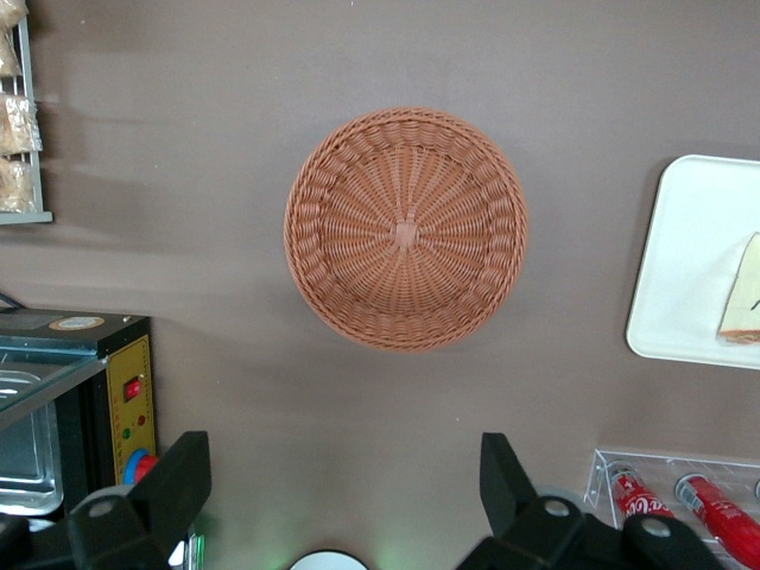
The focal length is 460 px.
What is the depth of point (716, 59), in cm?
55.1
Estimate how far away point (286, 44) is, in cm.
56.9
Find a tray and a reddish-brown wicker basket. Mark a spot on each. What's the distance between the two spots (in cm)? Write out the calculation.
Tray: pixel (705, 219), depth: about 58.8 cm
Reddish-brown wicker basket: pixel (407, 216), depth: about 59.5 cm
Gap in the image plane: about 38.3 cm
Depth gap = 59.5 - 58.8 = 0.7 cm
Distance = sqrt(gap in the image plane^2 + depth gap^2) = sqrt(38.3^2 + 0.7^2) = 38.3 cm
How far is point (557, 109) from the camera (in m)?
0.571
